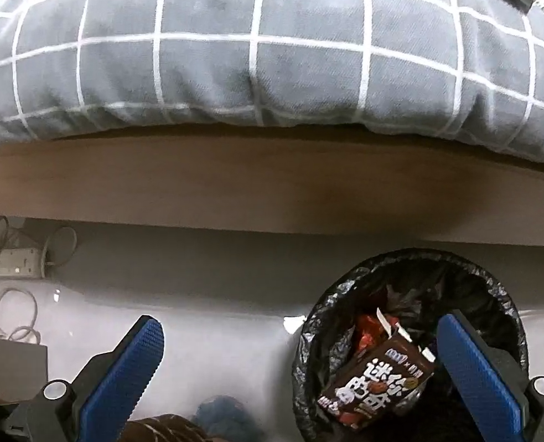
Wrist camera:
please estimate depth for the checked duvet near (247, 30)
about 136 mm
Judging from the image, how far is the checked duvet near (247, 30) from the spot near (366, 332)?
about 428 mm
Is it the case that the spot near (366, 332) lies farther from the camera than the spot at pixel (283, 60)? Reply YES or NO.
YES
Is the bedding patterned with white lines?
Yes, it is.
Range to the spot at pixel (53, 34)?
about 139 mm
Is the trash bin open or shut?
The trash bin is open at the top.
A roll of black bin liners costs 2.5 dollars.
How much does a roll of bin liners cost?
A roll of bin liners costs 2.5 dollars.
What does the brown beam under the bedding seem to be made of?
It seems to be made of wood.
